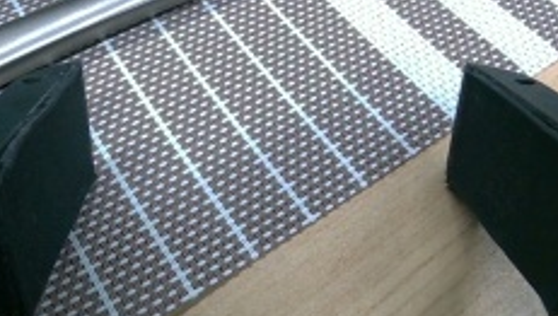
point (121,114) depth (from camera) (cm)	10.4
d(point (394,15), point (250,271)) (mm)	68
